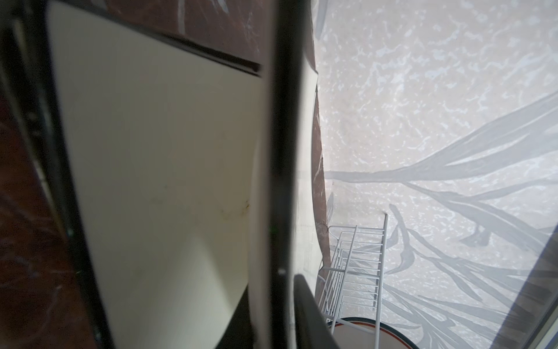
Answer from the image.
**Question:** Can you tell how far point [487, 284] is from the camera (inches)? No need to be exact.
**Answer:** 15 in.

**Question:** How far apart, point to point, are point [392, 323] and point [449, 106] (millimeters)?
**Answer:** That's roughly 566 mm.

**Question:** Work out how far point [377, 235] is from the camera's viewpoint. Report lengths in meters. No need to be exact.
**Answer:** 0.45 m.

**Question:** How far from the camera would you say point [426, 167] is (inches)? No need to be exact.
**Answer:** It's 14 in away.

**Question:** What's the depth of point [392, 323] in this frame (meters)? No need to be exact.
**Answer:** Its depth is about 0.56 m.

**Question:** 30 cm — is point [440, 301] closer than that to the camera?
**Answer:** no

